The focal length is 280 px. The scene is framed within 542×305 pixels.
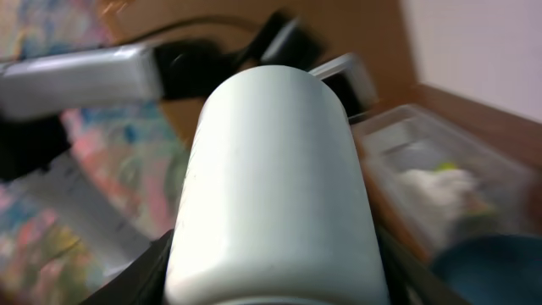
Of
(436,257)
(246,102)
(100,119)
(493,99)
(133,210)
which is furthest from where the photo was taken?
(133,210)

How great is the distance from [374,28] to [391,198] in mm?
564

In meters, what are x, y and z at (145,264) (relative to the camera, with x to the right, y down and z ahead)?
(-0.031, 0.028, 0.068)

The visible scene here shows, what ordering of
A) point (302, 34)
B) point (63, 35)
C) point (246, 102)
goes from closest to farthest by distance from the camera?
point (246, 102), point (302, 34), point (63, 35)

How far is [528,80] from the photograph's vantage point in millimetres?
514

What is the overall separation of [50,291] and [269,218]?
1.512 m

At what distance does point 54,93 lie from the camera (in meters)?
0.285

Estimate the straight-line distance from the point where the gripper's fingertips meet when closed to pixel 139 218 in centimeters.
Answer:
111.5

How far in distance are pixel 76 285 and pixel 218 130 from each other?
4.644 ft

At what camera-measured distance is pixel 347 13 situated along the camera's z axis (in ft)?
2.674

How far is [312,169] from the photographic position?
0.264 ft

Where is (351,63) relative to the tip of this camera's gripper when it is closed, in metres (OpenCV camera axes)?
(0.063, -0.101, 0.112)

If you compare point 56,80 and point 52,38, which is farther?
point 52,38

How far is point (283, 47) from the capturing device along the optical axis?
0.271m

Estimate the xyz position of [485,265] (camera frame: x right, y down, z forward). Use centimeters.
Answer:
(26.9, 14.1, 33.6)

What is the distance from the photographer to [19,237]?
3.432 feet

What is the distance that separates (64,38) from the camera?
0.820 metres

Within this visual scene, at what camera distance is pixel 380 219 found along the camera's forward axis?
1.657 feet

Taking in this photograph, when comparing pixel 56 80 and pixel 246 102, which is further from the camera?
pixel 56 80

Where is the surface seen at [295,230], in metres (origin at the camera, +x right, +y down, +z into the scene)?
(0.007, 0.020, 0.068)

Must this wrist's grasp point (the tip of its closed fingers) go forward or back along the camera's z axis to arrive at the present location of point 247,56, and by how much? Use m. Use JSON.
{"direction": "forward", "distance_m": 0.187}

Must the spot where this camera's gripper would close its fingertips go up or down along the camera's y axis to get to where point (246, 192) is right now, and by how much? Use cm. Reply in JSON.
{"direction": "up", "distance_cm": 2.4}

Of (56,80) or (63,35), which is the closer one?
(56,80)

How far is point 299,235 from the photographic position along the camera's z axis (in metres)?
0.068

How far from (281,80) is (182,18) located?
0.815 meters

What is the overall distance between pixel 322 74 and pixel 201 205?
16.9 cm

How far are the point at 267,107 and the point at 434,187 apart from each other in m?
0.465
